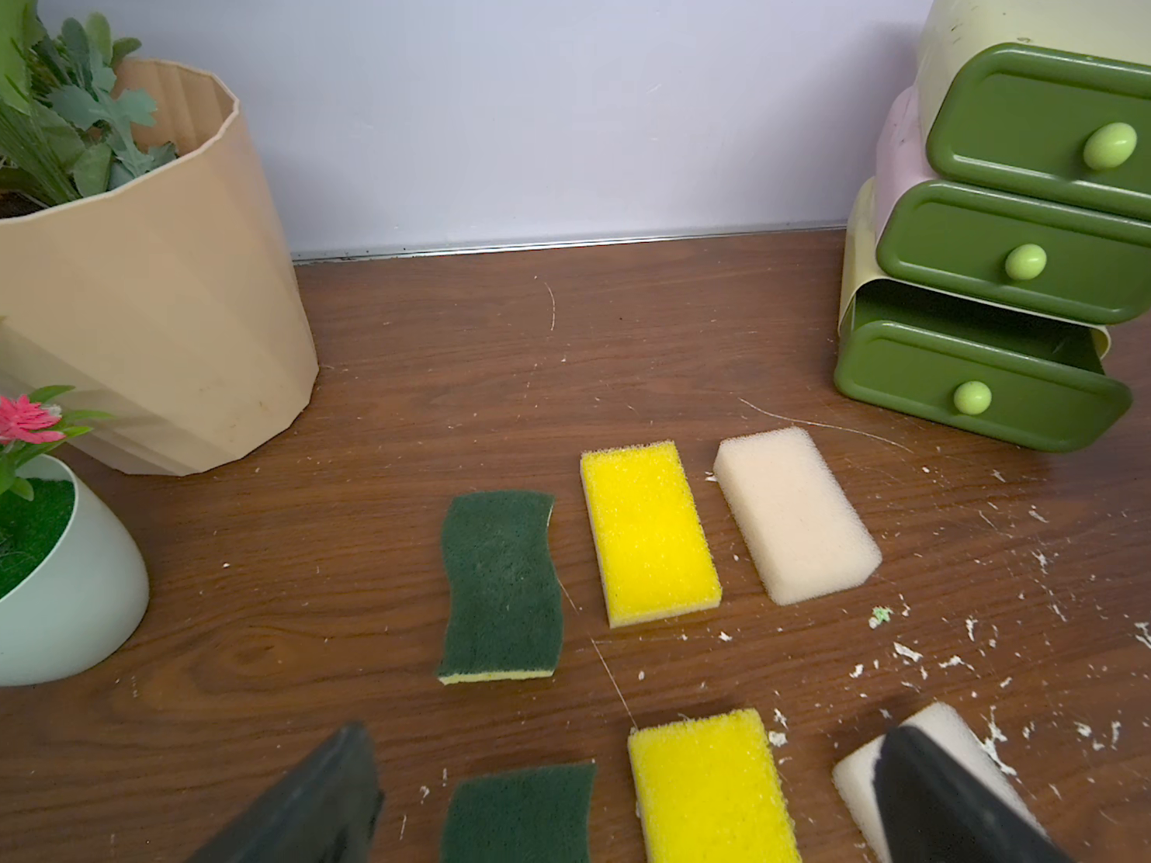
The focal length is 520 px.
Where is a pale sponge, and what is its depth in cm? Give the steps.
Position in the image: (816, 554)
Endpoints: (762, 433), (832, 591)
Size in the image = sqrt((832 - 762)^2 + (591 - 433)^2) = 173 px
Real size: about 11.2 cm
Distance from the camera = focal length * real size / size in the image = 520 * 11.2 / 173 = 33.7 cm
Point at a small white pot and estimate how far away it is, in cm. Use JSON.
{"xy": [65, 618], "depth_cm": 25.3}
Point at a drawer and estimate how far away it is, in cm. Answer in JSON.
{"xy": [924, 344], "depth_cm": 39.6}
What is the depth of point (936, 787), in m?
0.075
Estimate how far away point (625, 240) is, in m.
0.581
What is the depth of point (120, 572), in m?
0.277
